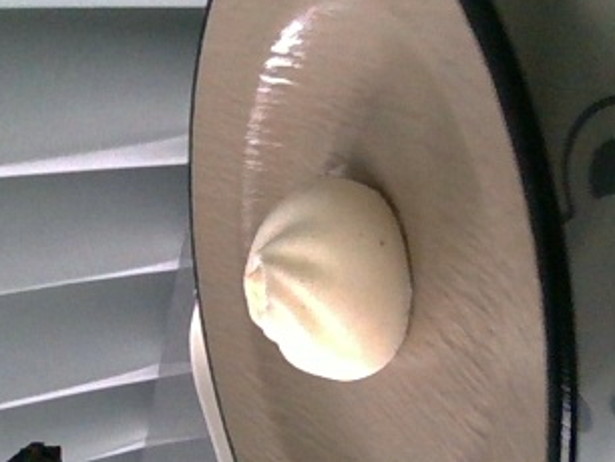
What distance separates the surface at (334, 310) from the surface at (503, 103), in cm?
roughly 8.7 centimetres
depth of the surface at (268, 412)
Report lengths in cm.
roughly 28.9 centimetres
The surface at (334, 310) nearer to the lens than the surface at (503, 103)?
no
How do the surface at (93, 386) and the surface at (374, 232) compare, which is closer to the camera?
the surface at (374, 232)
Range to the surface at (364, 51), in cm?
roughly 20.8 centimetres
